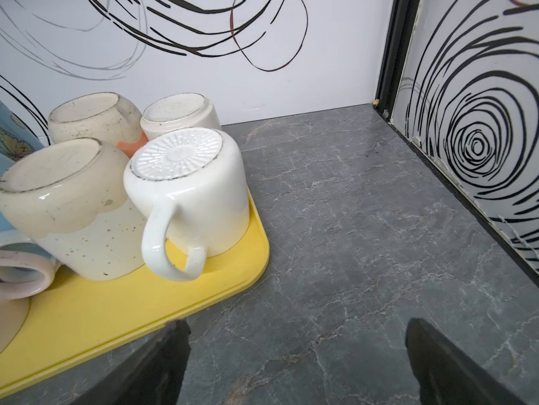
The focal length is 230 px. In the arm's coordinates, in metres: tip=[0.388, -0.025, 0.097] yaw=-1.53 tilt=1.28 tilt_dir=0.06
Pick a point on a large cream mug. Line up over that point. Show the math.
Large cream mug: at (185, 184)
Spot straight below the gripper: (303, 379)
Gap right in the image ~ -0.079 m
Gap up in the image ~ 0.091 m
Image right, in the arm's axes = (cos(yaw), sin(yaw)) = (cos(-1.53), sin(-1.53)) = (0.041, -0.999)
Image up, in the arm's axes = (-sin(yaw), cos(yaw)) = (0.999, 0.041)
Move = gap right * image right + gap up * image up = -0.079 * (0.041, -0.999) + 0.091 * (0.999, 0.041) = (0.088, 0.083) m
Goal = tip + move = (0.388, -0.025) + (0.088, 0.083) = (0.476, 0.058) m
Distance to move = sqrt(0.088**2 + 0.083**2) = 0.121 m
Already lined up (within 0.02 m)? 0.121 >= 0.02, so no
